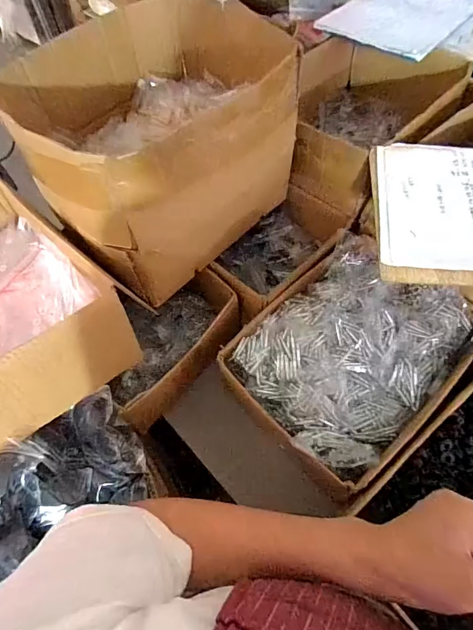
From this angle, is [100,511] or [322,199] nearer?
[100,511]

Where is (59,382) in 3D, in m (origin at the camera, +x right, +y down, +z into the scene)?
(-0.206, 0.078, 0.444)

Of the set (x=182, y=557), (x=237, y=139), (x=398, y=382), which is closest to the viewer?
(x=182, y=557)

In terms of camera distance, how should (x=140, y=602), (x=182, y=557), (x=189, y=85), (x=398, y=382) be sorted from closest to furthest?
1. (x=140, y=602)
2. (x=182, y=557)
3. (x=398, y=382)
4. (x=189, y=85)

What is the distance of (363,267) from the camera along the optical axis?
23.86 inches

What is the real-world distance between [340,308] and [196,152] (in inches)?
11.54

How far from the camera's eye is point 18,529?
42.4 centimetres

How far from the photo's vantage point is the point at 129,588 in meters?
0.23

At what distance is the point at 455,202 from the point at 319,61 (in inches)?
18.05

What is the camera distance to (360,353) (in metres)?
0.53

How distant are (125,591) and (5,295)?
433 millimetres

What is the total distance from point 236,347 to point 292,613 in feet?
1.13

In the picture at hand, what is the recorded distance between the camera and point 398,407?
532 millimetres

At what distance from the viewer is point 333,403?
0.52 metres

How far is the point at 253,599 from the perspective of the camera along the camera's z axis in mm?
243

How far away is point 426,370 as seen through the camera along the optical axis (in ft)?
1.77

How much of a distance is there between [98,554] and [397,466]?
348 mm

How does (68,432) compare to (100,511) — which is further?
(68,432)

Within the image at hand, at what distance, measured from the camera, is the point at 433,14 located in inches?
28.79

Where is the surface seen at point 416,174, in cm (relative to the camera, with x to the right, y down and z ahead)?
(24.2, -19.0, 52.1)

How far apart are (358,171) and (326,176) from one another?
2.31 inches

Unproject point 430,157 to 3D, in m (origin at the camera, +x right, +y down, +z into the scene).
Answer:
(0.268, -0.218, 0.534)

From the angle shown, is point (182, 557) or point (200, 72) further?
point (200, 72)
